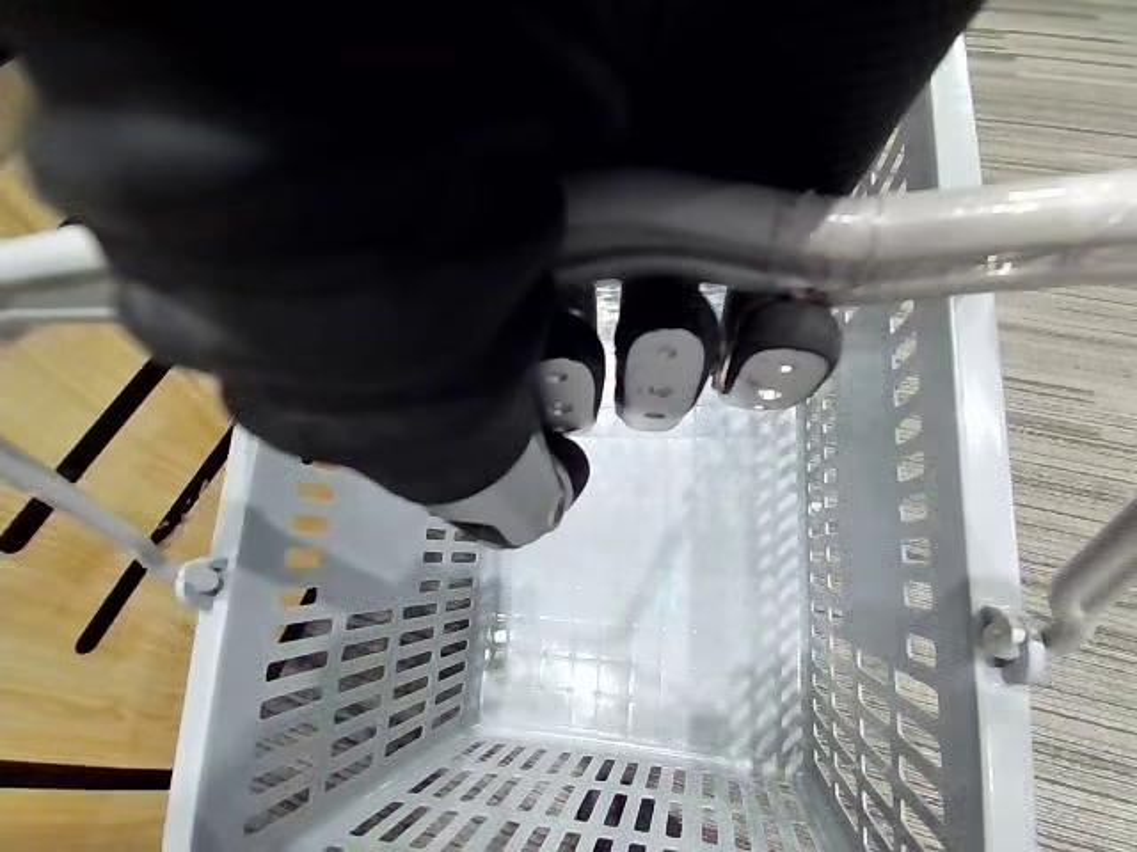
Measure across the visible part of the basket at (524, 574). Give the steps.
Real size ≈ 26.6 cm
Edge pixels: (228, 574), (1015, 574)
Apparent size = 1015 - 228 = 787 px
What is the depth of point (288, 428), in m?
0.07
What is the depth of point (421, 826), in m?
0.25
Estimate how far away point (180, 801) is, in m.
0.20
